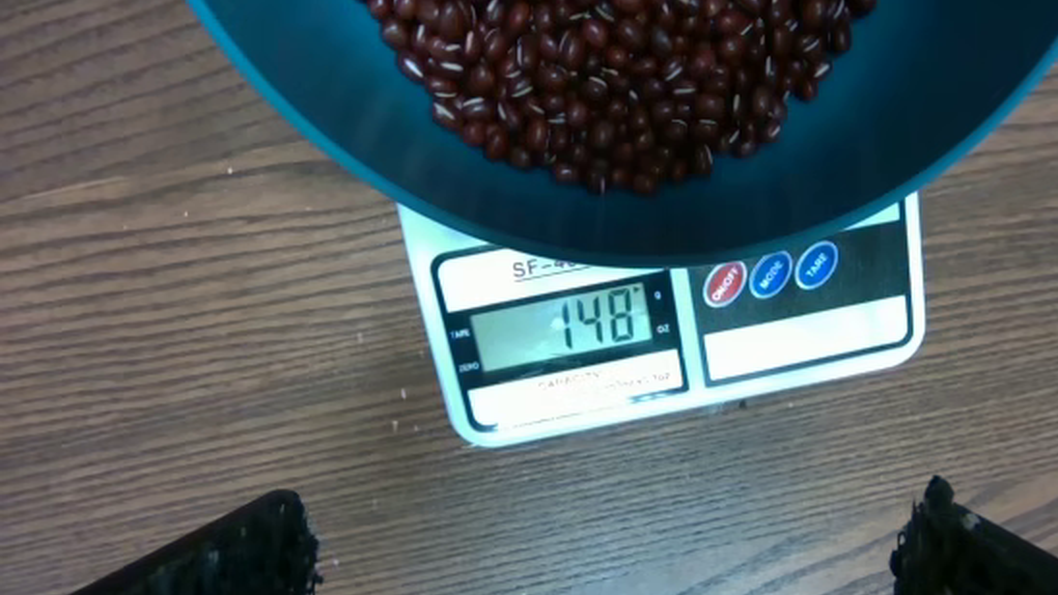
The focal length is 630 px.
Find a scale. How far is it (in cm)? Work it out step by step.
Position in the image: (582, 346)
Edge pixels: (428, 327), (924, 315)
Apparent size = √((924 - 428)² + (327 - 315)²) = 496 px
Actual size ≈ 15.3 cm
Depth = focal length × actual size / apparent size = 630 × 15.3 / 496 = 19.4 cm
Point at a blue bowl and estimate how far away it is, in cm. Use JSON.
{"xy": [962, 35], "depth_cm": 12.5}
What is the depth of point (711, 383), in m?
0.197
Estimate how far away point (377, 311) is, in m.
0.202
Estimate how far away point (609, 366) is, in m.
0.193
